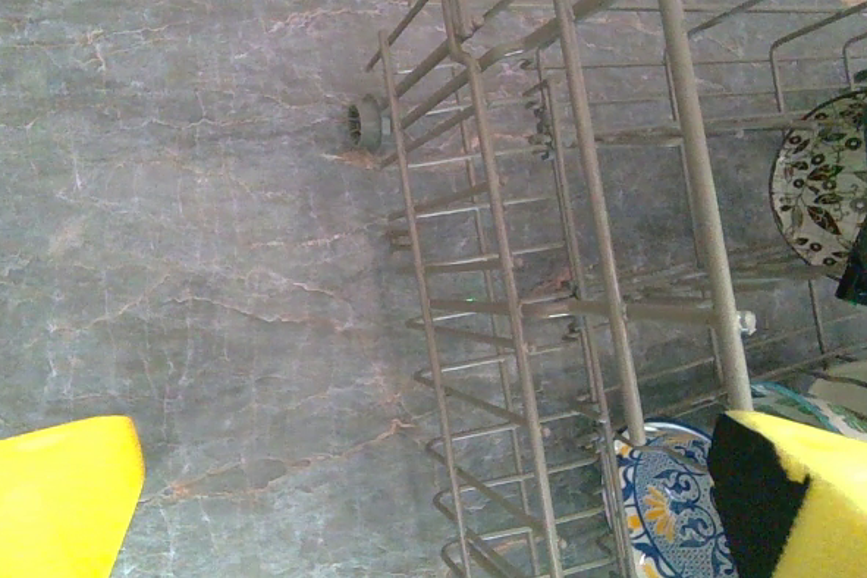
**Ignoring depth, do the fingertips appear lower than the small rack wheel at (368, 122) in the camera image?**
Yes.

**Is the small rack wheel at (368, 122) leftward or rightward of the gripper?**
My answer: left.

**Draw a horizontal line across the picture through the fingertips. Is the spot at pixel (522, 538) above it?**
No.

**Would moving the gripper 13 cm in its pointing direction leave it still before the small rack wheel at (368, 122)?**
Yes

